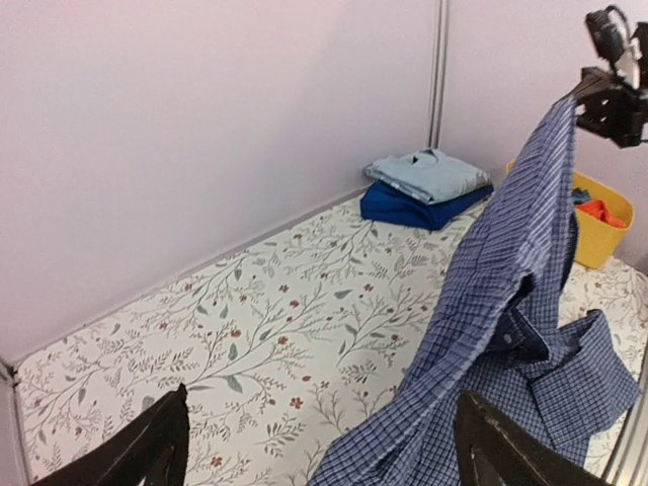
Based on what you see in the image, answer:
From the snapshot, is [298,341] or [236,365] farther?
[298,341]

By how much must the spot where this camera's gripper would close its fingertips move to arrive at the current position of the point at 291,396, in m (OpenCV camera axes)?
(-0.039, 0.154, 0.324)

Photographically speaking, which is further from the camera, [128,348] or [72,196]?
[128,348]

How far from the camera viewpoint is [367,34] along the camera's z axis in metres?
0.65

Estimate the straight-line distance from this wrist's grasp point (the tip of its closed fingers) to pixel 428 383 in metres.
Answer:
0.21

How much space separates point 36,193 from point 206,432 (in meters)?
0.41

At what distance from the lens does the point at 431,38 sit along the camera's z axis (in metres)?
0.78

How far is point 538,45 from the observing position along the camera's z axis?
23.91 inches

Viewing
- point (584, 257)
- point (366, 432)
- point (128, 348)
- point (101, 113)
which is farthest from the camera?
point (584, 257)

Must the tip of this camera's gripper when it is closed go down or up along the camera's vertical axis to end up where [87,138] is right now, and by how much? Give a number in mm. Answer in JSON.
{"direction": "up", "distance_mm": 197}

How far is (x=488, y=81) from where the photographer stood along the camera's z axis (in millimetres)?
758

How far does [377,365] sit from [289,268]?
244 mm

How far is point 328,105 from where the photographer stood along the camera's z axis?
0.68 metres

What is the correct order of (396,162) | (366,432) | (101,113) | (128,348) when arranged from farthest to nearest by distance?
(396,162)
(128,348)
(101,113)
(366,432)

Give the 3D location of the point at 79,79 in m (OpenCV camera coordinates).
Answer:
(-0.333, -0.219, 0.361)

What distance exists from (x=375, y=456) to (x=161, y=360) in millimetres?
354

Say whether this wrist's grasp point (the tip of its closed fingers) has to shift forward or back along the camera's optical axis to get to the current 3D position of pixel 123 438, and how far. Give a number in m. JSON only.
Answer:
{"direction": "back", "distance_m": 0.031}

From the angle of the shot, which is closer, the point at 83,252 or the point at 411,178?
the point at 83,252

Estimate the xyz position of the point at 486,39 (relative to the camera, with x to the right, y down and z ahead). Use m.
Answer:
(0.418, -0.501, 0.704)

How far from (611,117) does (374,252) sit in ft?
1.52

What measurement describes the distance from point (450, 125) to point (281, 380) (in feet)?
2.70

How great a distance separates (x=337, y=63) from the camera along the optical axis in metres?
0.64

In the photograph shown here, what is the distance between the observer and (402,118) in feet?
2.78

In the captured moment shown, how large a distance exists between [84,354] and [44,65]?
44.4 cm

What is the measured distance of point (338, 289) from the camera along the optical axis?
0.57 m

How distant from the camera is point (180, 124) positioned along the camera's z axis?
49.7 cm

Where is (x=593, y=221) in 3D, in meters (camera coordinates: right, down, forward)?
(0.518, -0.033, 0.514)
